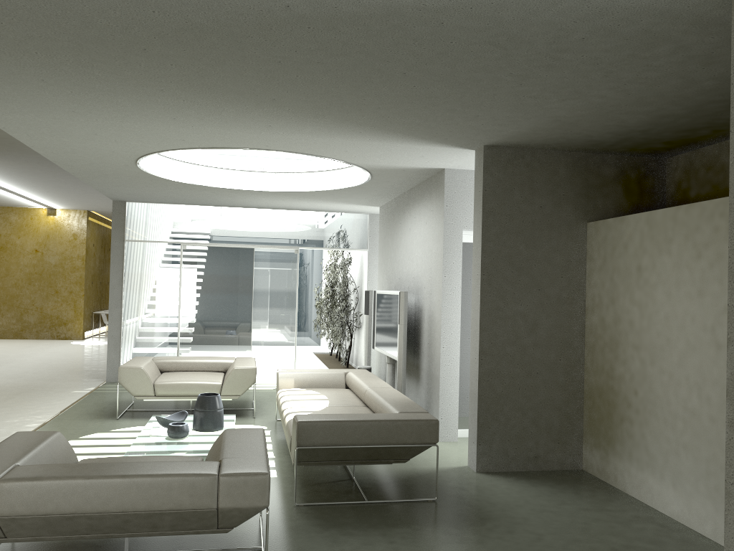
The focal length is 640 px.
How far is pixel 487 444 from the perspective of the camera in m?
5.25

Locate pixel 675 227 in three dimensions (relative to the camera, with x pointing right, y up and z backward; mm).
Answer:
(2097, 329, -4319)

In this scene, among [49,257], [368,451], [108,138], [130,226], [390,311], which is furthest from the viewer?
[49,257]

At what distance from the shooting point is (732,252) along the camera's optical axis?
2.53 metres

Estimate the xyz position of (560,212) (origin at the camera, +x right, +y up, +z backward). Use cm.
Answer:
(165, 54, -540)

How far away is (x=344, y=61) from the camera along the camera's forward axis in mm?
3418

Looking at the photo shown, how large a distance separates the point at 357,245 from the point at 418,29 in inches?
285

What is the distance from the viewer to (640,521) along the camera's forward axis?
418 cm

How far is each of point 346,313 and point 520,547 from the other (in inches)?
274

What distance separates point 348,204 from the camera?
9.25 meters

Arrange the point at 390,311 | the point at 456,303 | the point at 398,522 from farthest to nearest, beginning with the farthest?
the point at 390,311
the point at 456,303
the point at 398,522

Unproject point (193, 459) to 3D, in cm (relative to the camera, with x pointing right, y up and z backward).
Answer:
(-105, -112, -386)

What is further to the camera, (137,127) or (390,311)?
(390,311)

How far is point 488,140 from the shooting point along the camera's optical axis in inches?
202

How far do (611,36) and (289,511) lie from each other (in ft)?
11.1

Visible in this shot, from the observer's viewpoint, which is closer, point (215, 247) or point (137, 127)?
point (137, 127)

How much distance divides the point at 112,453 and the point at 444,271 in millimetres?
3455

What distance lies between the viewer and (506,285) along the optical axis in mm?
5299

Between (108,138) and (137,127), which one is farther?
(108,138)

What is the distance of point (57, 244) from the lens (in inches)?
630

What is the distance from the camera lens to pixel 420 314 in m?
7.03

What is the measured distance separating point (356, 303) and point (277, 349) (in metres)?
1.62

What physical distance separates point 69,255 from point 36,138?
1159cm
